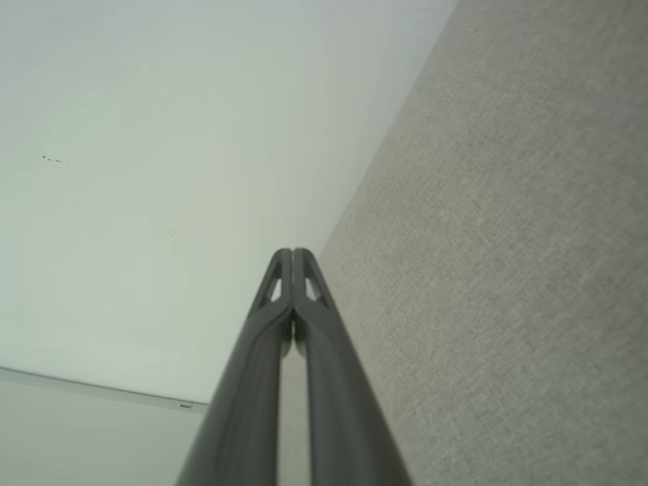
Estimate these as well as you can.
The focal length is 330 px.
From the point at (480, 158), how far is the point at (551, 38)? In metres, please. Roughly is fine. 0.08 metres.
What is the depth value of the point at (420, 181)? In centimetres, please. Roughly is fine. 29 centimetres.
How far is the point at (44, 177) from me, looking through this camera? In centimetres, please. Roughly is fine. 58 centimetres.
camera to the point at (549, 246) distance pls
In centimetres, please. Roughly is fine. 17 centimetres.
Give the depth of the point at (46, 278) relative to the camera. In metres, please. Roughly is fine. 0.71 metres.
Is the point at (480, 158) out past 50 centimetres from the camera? No.
